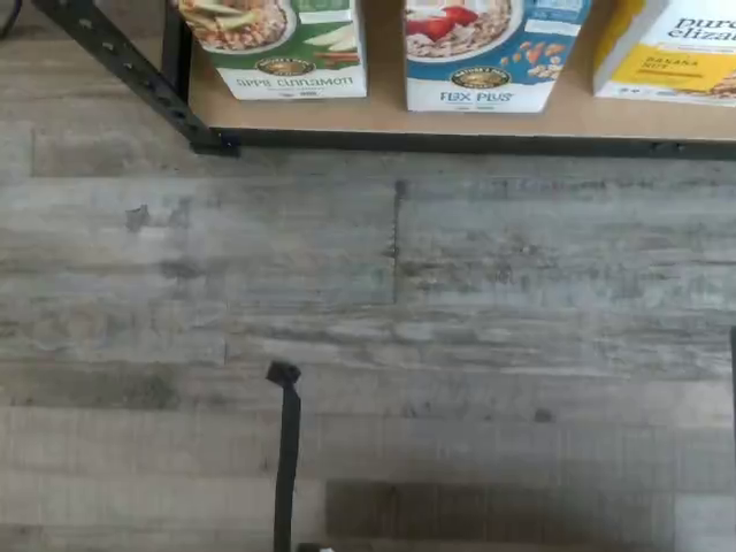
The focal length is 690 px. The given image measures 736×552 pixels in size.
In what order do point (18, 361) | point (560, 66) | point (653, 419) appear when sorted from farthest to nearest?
point (18, 361) > point (653, 419) > point (560, 66)

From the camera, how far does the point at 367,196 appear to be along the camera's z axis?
0.737 meters

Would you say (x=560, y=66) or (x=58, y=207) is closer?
(x=560, y=66)

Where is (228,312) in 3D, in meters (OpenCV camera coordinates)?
(-0.159, 0.025, 0.739)

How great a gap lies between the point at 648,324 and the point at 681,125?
0.197 m

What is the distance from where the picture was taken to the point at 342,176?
74.1 centimetres

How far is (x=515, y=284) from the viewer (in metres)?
0.719

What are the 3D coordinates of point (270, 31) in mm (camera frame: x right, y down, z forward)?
(-80, -193, 524)

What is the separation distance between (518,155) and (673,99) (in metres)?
0.157

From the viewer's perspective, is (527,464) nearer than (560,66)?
No

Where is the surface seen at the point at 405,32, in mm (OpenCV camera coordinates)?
(20, -187, 509)

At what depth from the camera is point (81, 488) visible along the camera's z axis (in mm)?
737

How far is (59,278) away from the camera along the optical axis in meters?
0.754

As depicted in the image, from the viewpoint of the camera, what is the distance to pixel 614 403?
2.312 ft

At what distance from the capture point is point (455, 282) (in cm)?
72.3

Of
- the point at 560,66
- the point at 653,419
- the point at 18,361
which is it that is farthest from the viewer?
the point at 18,361

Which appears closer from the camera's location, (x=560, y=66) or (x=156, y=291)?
(x=560, y=66)

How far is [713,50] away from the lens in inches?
20.80

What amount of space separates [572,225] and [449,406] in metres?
0.226

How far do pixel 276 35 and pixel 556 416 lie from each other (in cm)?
45.0

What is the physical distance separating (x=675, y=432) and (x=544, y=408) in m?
0.130

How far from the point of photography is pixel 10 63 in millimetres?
775

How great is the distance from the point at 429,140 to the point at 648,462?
0.389 meters
